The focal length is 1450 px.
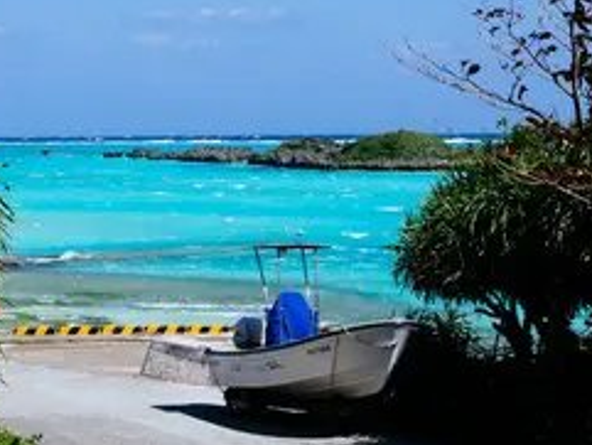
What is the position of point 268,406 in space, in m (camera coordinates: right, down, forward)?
(-0.34, 2.28, 18.11)

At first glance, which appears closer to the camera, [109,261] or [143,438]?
[143,438]

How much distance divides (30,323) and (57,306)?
5629mm

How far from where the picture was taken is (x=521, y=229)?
15.2 meters

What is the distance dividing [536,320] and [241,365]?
3.54 metres

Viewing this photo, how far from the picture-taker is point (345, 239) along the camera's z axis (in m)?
68.4

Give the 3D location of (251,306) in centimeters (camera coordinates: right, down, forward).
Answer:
(-128, 239, 4173)

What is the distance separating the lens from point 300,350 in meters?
16.3

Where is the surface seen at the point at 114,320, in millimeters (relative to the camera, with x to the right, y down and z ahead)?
(-4649, 2514, 36911)

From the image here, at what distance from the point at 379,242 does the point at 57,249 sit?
15149 mm

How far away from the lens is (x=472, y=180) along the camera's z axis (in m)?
16.2

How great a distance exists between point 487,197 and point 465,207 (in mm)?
277

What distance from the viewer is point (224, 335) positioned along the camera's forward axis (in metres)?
30.2

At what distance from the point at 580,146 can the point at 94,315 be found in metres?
25.8

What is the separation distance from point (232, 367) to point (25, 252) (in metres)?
45.1

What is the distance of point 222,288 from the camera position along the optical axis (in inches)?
1859

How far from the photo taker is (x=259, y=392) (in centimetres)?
1745

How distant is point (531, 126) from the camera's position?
1457cm

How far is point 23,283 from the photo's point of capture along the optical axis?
4712 centimetres
